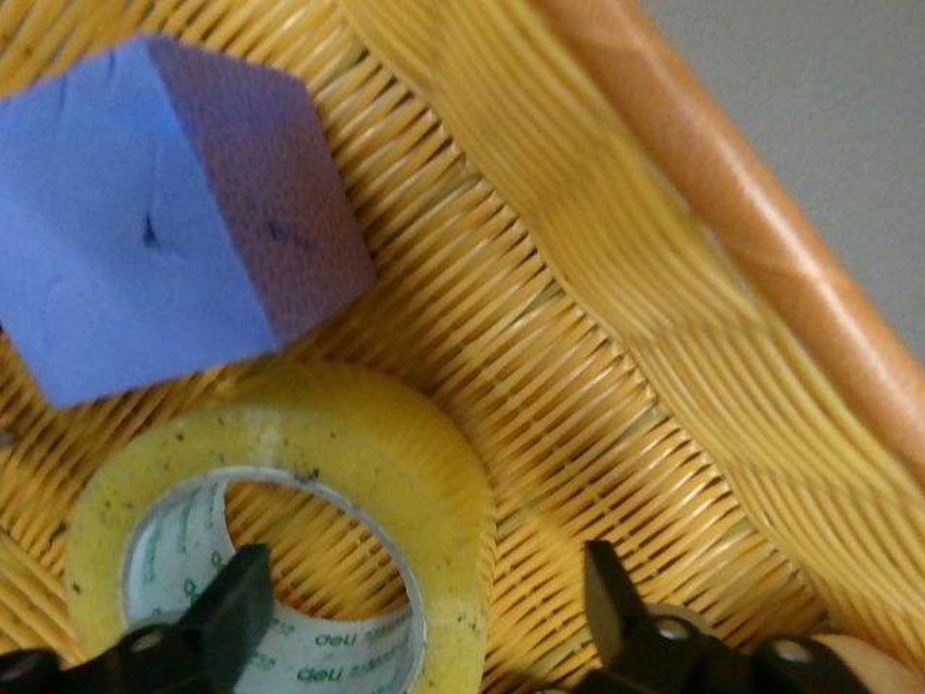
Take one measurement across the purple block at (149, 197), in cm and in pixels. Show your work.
Physical span: about 5.8 cm
Opposite edges: (96, 54), (213, 366)
Apparent span = sqrt((213 - 96)^2 + (366 - 54)^2) = 333 px
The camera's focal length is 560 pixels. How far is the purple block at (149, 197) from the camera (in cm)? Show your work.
Distance from the camera = focal length * physical span / apparent span = 560 * 5.8 / 333 = 9.8 cm
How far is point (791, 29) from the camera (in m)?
0.140
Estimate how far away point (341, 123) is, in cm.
15.2
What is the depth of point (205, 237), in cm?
10.2
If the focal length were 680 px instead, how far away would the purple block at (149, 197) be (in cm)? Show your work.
Distance from the camera = focal length * physical span / apparent span = 680 * 5.8 / 333 = 11.8 cm
